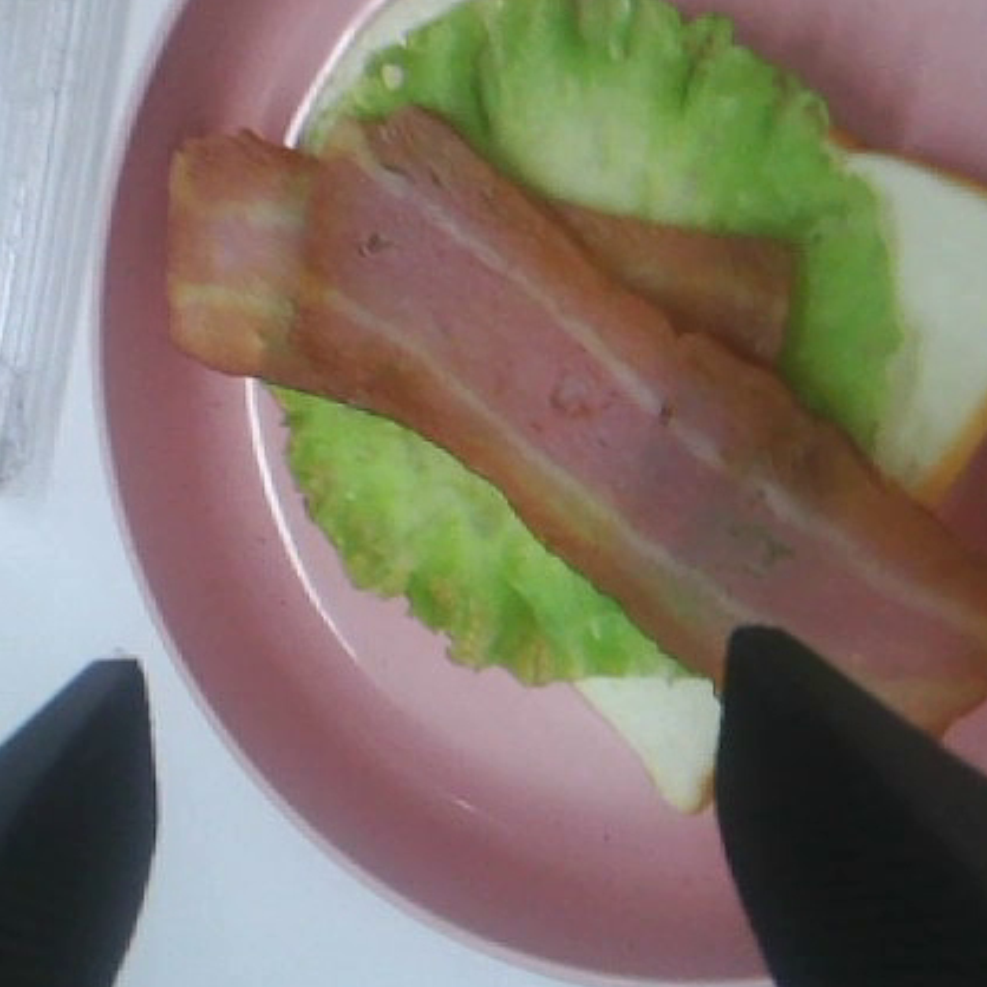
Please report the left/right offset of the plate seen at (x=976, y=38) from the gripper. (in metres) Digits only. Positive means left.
-0.086
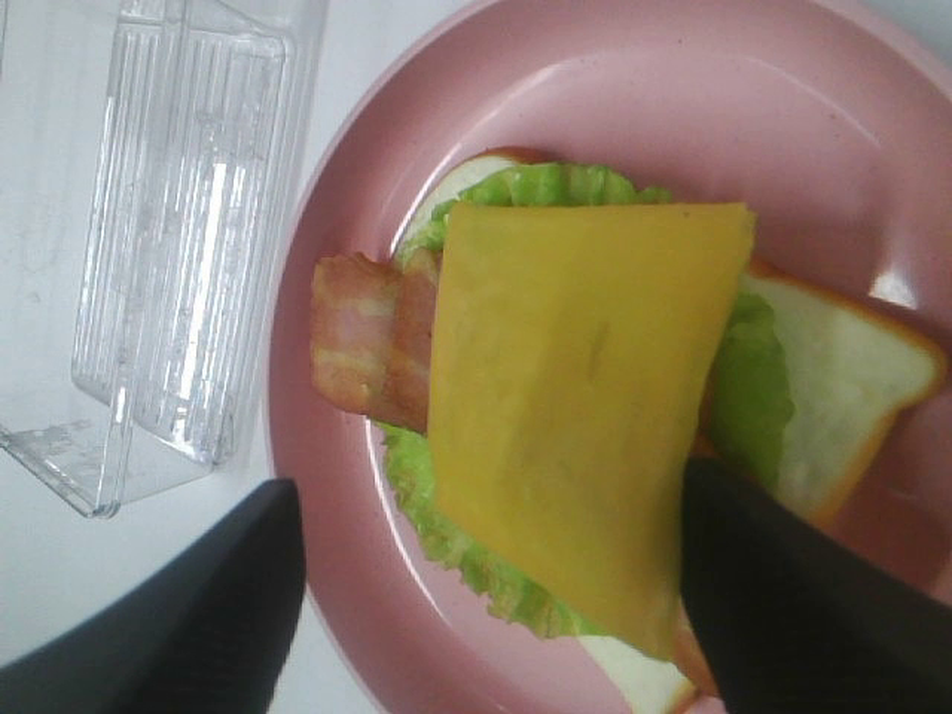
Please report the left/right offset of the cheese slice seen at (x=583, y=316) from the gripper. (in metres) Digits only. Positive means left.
-0.019
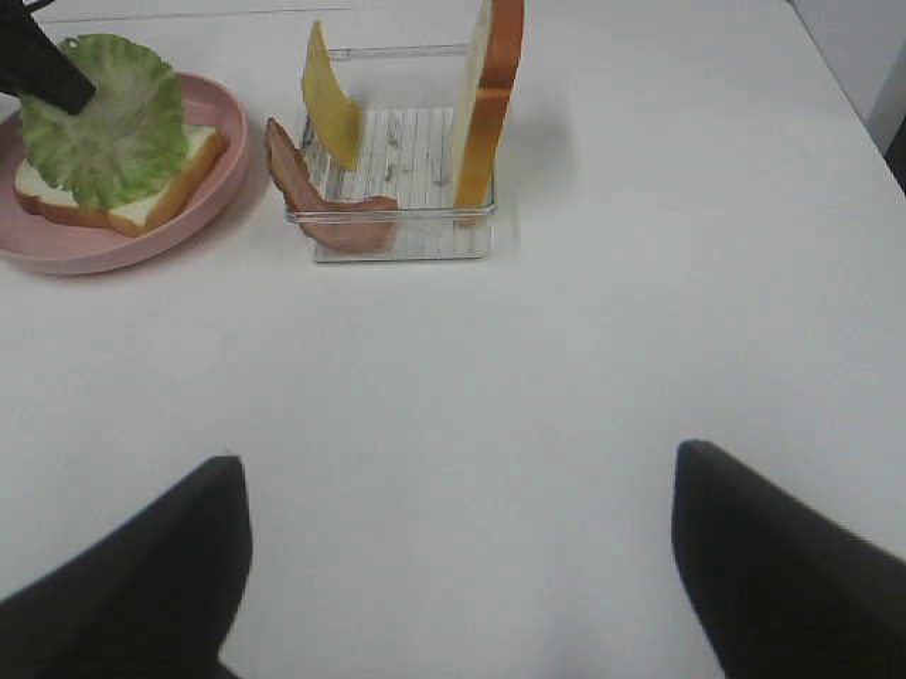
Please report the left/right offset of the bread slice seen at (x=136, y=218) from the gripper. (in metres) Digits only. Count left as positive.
0.205
